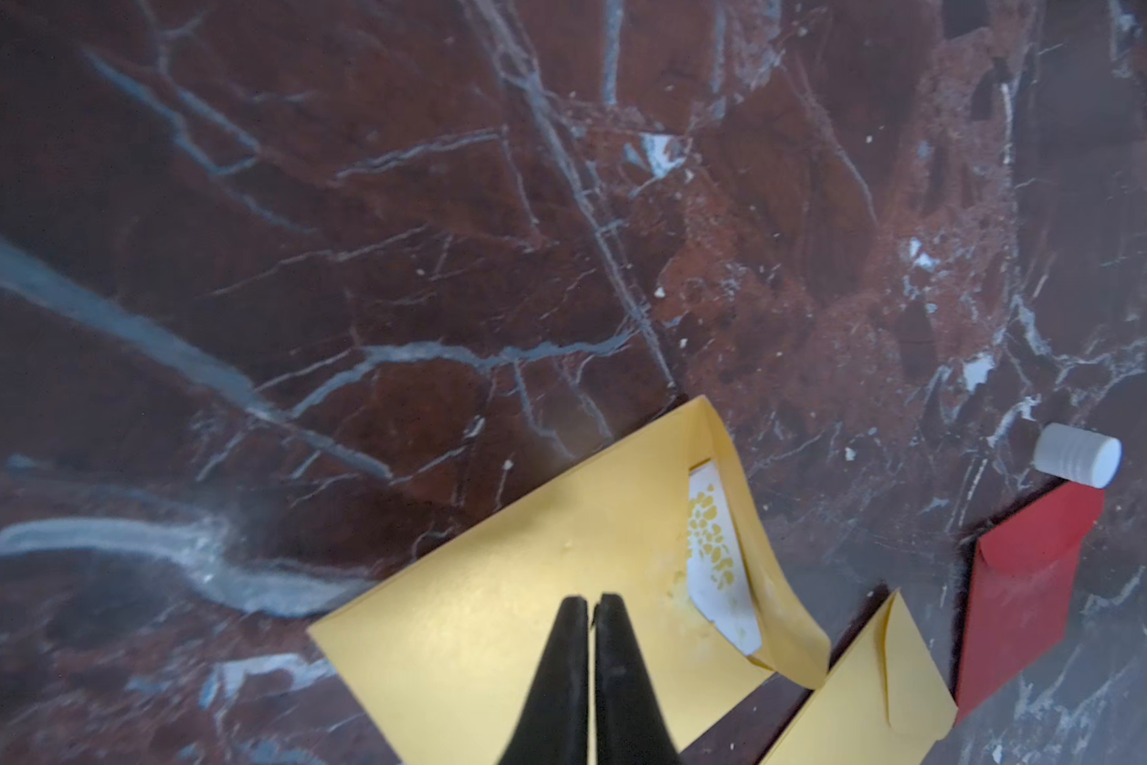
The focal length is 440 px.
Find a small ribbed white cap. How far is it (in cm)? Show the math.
Position in the image: (1077, 453)
Edge pixels: (1070, 481), (1084, 430)
Size in the image = sqrt((1084 - 1070)^2 + (481 - 430)^2) = 53 px
True size ≈ 2.4 cm
Distance = focal length * true size / size in the image = 440 * 2.4 / 53 = 19.9 cm
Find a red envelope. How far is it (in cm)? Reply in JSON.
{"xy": [1023, 590], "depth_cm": 23.2}
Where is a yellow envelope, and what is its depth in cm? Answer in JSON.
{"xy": [509, 632], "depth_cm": 11.7}
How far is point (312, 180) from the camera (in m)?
0.09
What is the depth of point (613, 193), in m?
0.11
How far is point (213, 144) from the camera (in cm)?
7.9
